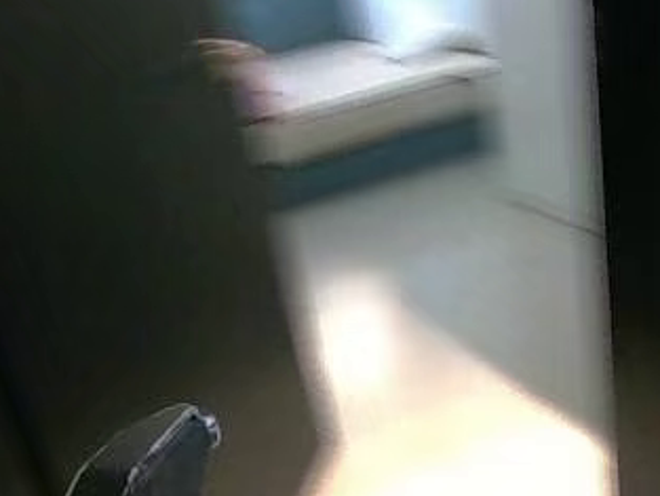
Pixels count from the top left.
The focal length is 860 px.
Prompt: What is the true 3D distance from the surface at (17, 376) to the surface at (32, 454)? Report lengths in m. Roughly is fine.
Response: Around 0.07 m

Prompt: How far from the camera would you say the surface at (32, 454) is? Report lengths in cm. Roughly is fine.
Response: Around 78 cm

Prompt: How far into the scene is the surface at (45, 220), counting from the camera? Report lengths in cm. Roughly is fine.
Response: Around 86 cm

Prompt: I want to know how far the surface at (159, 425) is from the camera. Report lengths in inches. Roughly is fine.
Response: Around 4 in

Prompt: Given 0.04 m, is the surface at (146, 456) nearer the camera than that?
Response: No

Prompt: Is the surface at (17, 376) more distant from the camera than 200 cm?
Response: No

